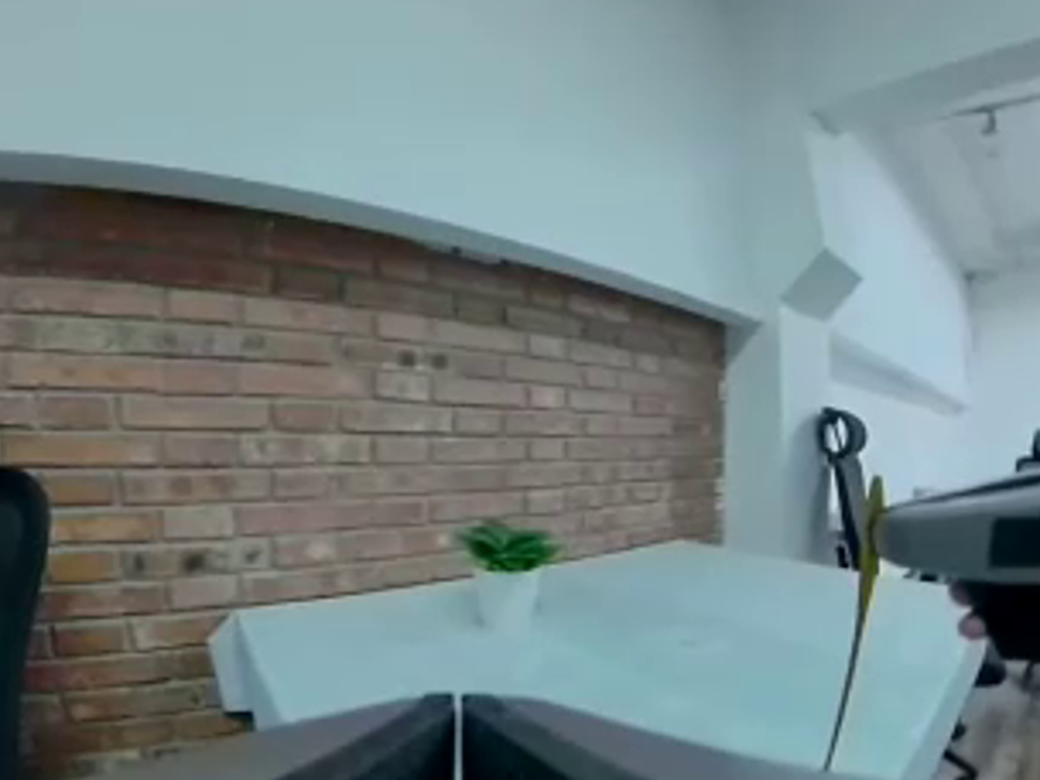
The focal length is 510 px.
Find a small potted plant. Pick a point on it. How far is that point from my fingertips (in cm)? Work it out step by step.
Where the fingertips would meet: at (503, 679), depth ≈ 11.0 cm
Small potted plant: at (508, 555), depth ≈ 75.4 cm
Forward = object depth - fingertip depth = 75.4 - 11.0 = 64.4 cm
Right of the fingertips ≈ 5.1 cm
Down from the fingertips ≈ 11.5 cm
Distance = √(forward² + right² + down²) = √(64.4² + 5.1² + 11.5²) = 65.6 cm
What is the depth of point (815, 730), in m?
0.44
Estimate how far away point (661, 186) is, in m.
1.20
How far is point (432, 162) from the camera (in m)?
0.84
